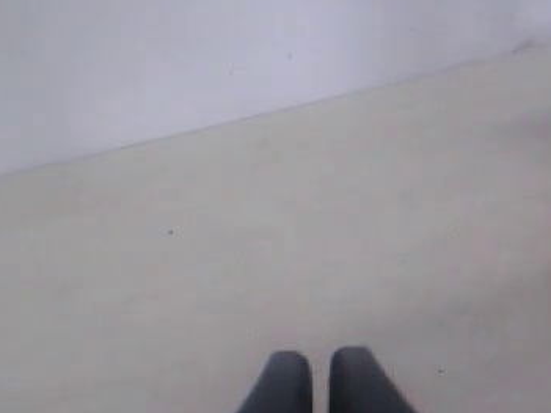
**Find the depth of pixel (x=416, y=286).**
The camera is 43.3 cm from pixel (x=416, y=286).

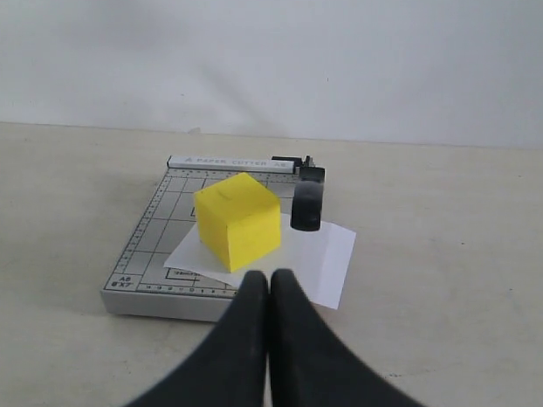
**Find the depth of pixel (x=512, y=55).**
The camera is 57.1 cm from pixel (x=512, y=55).

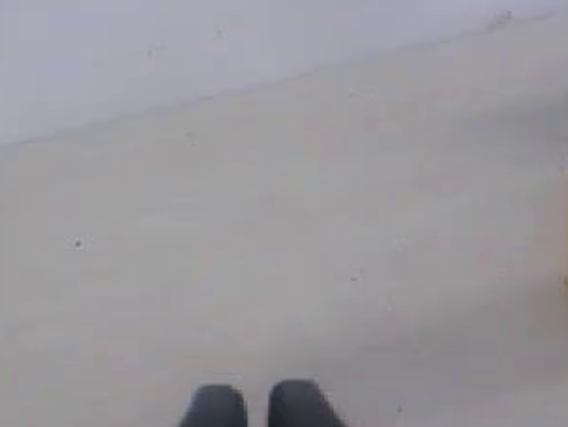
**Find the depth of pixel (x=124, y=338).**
The camera is 44.0 cm from pixel (x=124, y=338).

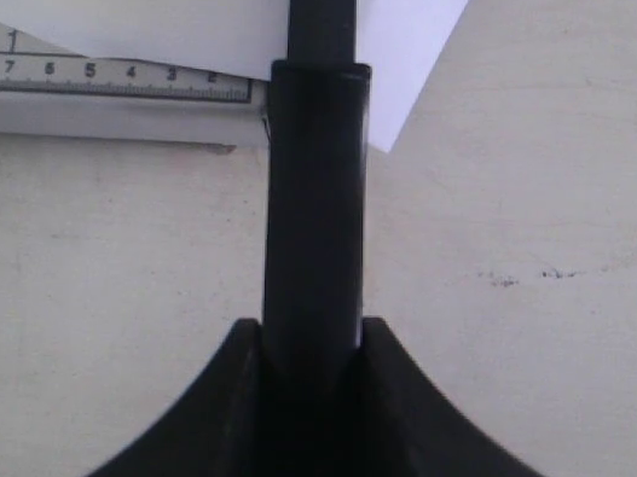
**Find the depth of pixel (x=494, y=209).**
The camera is 18.5 cm from pixel (x=494, y=209).

